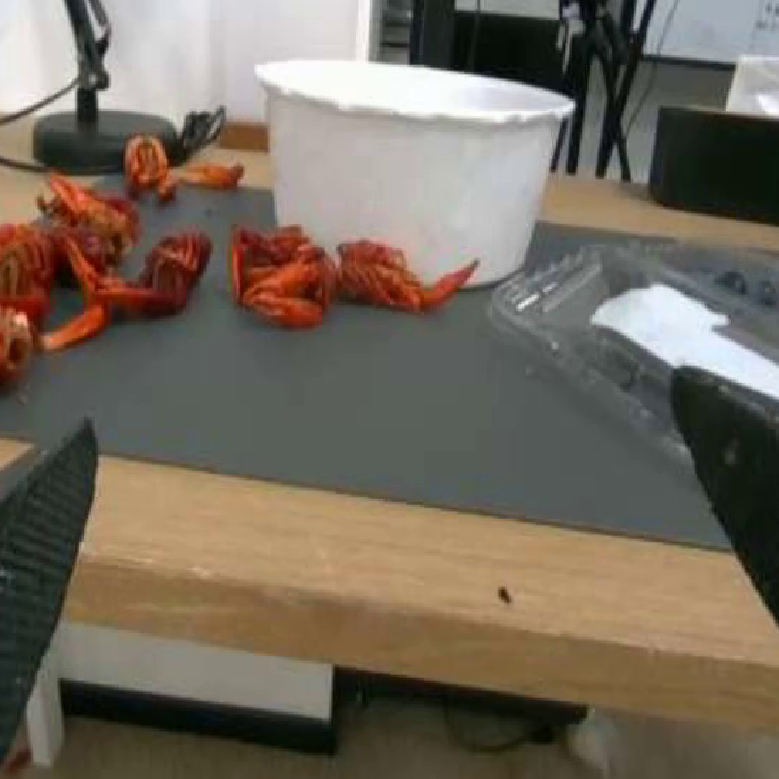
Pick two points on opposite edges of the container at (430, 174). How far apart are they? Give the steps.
Actual span ≈ 18.1 cm
Endpoints: (271, 152), (542, 191)
Span in pixels = √((542 - 271)² + (191 - 152)²) = 274 px
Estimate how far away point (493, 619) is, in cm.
22.3
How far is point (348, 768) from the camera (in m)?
1.156
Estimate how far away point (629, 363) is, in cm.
33.2
